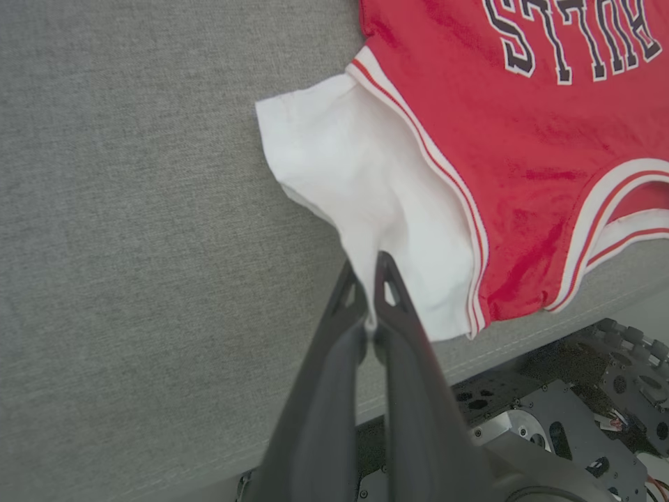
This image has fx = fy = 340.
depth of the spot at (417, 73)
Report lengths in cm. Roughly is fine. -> 17
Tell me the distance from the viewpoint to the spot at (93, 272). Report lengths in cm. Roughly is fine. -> 15
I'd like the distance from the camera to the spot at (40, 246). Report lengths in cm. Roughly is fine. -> 14
